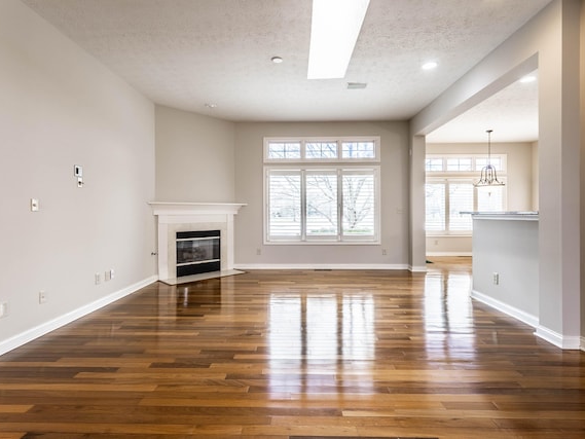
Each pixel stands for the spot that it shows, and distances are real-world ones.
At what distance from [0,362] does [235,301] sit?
220cm

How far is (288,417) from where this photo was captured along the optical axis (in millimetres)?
1698

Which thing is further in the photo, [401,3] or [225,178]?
[225,178]

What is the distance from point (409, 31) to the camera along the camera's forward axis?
3156 mm

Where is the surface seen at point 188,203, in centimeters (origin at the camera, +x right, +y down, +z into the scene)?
(-178, -28, 540)

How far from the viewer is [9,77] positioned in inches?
102

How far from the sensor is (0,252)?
97.5 inches

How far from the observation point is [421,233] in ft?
19.9

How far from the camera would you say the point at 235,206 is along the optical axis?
244 inches

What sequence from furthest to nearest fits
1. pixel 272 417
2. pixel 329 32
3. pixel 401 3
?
pixel 329 32
pixel 401 3
pixel 272 417

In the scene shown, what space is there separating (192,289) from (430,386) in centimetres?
352

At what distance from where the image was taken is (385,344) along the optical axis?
2.65 meters

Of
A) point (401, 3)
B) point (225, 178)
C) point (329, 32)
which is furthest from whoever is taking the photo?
point (225, 178)

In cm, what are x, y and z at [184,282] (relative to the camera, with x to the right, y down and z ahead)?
(-174, 101, 505)

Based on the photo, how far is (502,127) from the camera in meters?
6.94

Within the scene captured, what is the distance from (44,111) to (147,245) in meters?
2.46

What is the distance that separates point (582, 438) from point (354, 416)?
3.56 feet

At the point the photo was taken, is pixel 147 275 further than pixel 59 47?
Yes

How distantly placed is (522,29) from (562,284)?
238 cm

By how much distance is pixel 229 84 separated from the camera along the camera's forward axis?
445 cm

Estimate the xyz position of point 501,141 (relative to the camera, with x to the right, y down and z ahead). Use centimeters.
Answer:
(542, -203, 822)

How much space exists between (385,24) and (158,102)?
373cm

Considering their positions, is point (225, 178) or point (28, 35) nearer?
point (28, 35)
